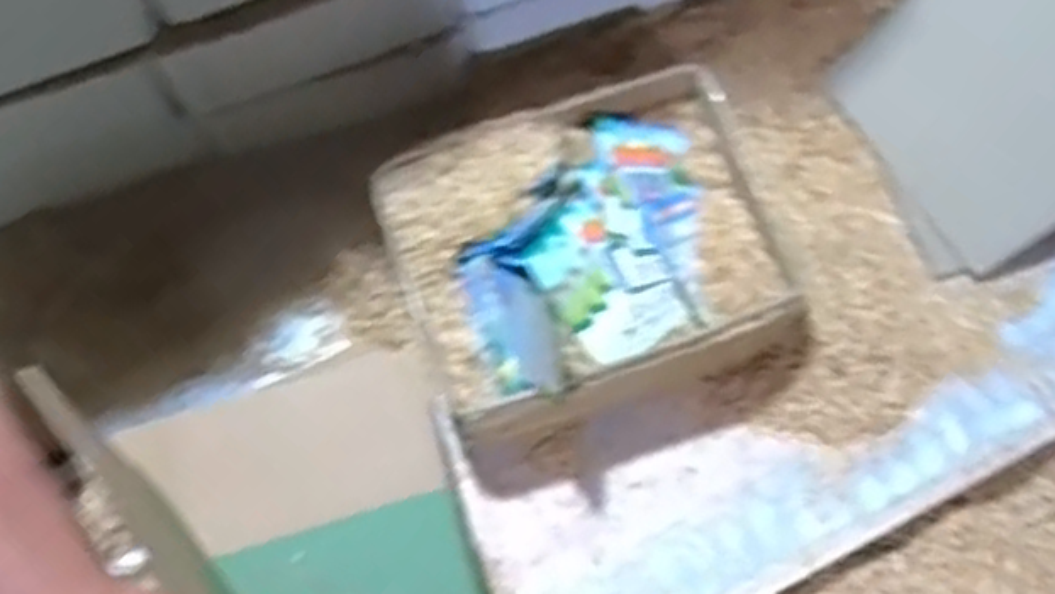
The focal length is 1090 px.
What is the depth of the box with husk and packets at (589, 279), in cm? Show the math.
Edges: (407, 310), (750, 177)
Real size ≈ 23.2 cm
Size in the image = √((750 - 407)² + (310 - 177)²) = 368 px
Depth = focal length × real size / size in the image = 1090 × 23.2 / 368 = 68.7 cm
